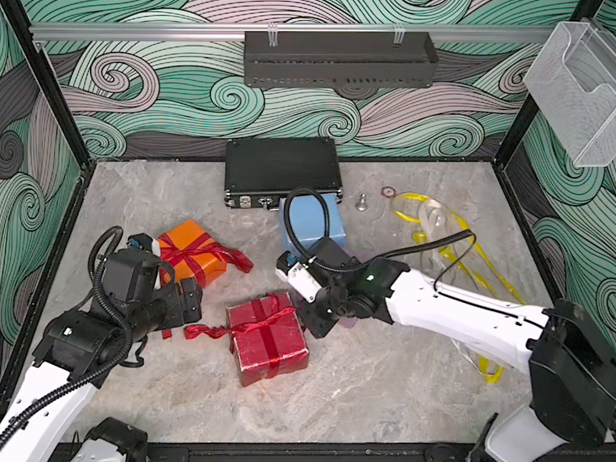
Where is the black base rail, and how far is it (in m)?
(195, 461), 0.769 m
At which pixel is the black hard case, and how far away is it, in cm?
(269, 171), 116.1 cm
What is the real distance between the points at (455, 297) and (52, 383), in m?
0.463
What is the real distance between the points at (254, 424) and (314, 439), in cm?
11.1
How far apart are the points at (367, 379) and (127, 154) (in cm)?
87.9
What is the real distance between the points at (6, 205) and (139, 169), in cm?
36.4
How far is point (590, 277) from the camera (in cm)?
94.2
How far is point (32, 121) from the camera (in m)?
1.037
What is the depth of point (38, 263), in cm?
105.1
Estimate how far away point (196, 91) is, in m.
1.118
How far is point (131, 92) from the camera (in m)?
1.114
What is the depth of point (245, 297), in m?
0.966
